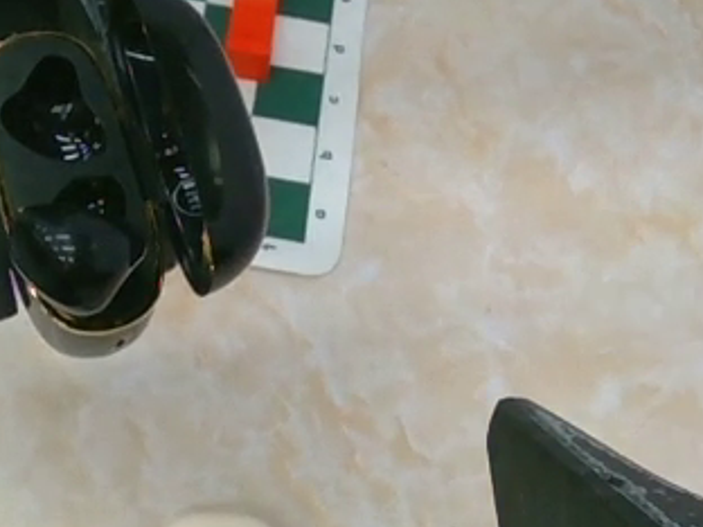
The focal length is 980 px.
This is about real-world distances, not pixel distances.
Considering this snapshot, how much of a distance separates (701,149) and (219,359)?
12.32 inches

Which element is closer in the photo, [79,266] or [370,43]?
[79,266]

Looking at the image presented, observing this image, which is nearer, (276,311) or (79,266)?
(79,266)

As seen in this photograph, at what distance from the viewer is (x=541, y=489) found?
12.7 centimetres

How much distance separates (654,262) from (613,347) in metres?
0.060

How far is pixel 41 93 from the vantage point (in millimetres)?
158

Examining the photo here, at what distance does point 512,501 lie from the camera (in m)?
0.138

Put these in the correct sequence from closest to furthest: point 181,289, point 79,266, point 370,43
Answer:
point 79,266
point 181,289
point 370,43

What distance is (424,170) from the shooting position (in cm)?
54.7

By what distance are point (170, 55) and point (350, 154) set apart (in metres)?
0.391

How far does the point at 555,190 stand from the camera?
0.557 metres

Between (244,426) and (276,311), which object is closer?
(244,426)

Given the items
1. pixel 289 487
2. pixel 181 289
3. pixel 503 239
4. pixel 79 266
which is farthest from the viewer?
pixel 503 239

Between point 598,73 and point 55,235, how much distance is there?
1.668 feet

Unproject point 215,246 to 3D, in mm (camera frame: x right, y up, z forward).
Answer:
(-21, 2, 146)

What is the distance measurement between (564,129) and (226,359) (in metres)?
0.245

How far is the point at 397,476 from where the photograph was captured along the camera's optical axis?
0.463 m

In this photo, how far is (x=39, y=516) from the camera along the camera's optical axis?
42.1 centimetres

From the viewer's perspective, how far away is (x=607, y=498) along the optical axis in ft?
0.348

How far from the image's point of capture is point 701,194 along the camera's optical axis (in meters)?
0.576

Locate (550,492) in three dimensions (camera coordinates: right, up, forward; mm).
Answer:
(24, -28, 123)

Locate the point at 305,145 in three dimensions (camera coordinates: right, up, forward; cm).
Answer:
(-2.7, 6.4, 53.7)

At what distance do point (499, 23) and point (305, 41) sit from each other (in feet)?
0.401
